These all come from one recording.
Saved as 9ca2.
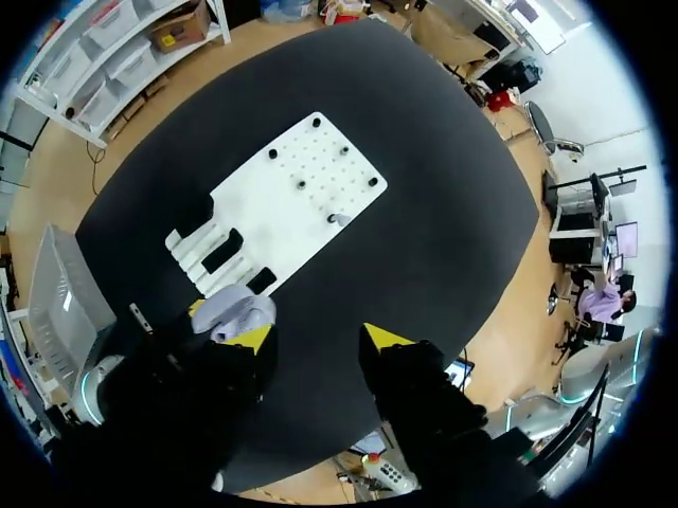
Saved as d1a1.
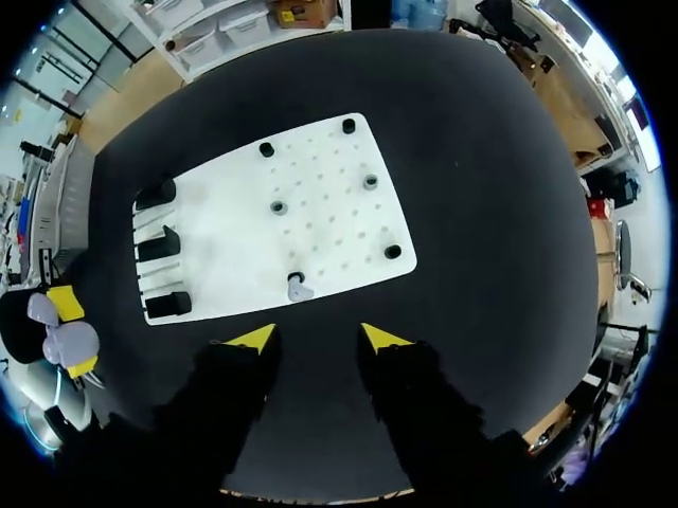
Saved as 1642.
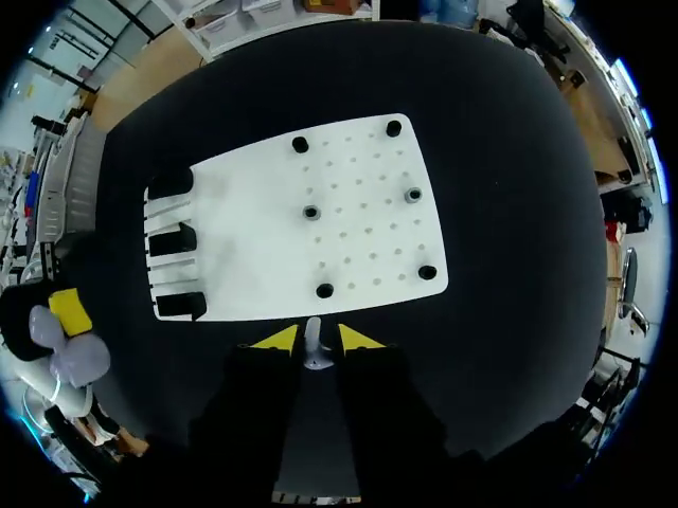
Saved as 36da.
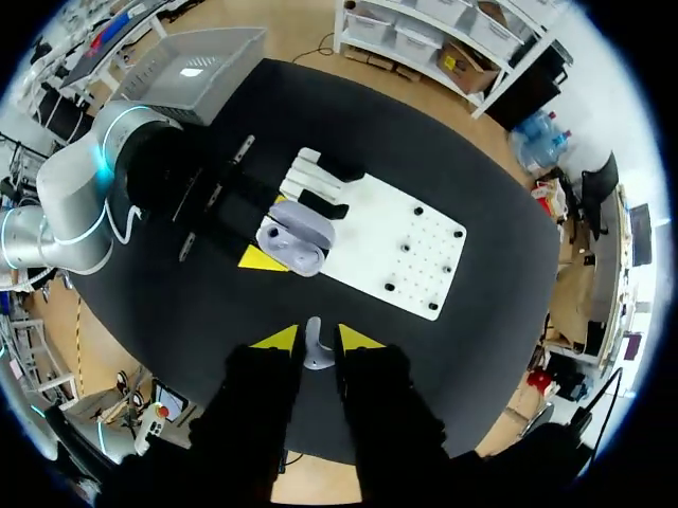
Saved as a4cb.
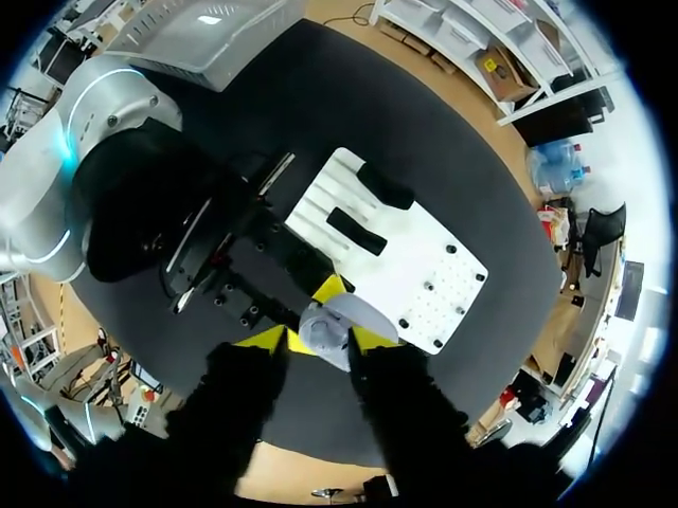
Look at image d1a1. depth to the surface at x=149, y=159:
222 millimeters.
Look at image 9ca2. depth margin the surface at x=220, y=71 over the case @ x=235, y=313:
862 millimeters.
